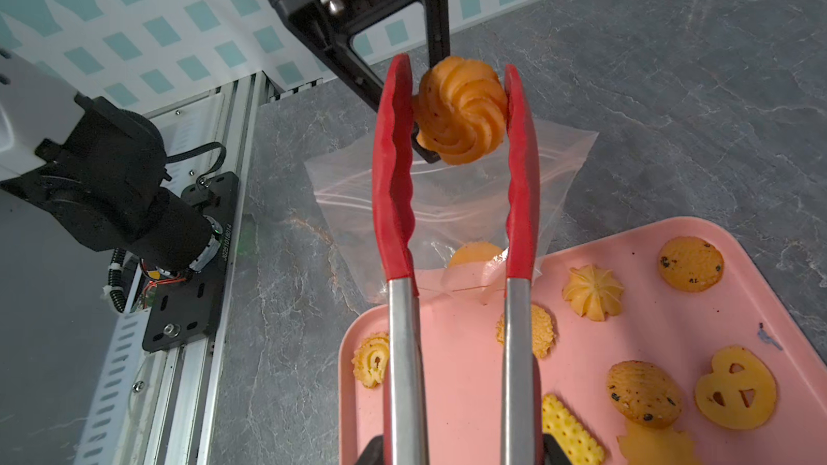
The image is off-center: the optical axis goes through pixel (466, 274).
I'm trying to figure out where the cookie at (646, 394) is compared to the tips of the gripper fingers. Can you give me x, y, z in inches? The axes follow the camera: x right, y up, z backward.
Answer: (4.4, -0.9, -4.6)
